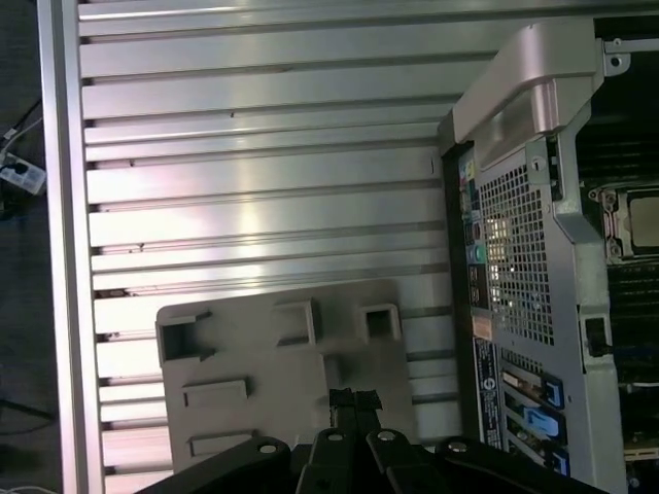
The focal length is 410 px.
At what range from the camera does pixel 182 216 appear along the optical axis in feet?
1.227

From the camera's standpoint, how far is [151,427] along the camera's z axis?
366 millimetres

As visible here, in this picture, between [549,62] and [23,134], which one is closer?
[549,62]

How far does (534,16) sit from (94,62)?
418mm

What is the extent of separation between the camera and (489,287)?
31.8 cm

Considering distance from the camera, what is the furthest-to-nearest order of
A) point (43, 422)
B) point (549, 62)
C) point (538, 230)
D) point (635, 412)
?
1. point (43, 422)
2. point (635, 412)
3. point (538, 230)
4. point (549, 62)

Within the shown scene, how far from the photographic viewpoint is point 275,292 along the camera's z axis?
36.7 cm

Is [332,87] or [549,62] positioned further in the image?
[332,87]

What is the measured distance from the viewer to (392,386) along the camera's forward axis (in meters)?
0.367

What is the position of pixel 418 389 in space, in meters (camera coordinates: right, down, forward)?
(0.083, 0.125, 0.373)

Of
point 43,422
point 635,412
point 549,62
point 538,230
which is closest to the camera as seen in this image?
point 549,62

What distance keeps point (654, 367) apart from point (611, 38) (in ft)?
0.819

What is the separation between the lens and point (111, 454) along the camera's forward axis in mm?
364

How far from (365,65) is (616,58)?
0.216 m

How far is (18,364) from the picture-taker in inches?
45.58

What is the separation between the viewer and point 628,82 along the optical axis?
28.6 centimetres

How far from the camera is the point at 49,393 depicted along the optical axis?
1.157 m

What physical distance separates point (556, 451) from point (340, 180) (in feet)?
0.858

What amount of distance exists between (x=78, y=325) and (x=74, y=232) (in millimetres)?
86

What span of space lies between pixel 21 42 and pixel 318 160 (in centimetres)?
133.9

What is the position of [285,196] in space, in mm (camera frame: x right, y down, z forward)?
(-39, -53, 377)

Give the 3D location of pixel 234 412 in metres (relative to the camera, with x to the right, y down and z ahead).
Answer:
(-0.083, 0.141, 0.359)

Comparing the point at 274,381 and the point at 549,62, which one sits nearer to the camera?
the point at 549,62
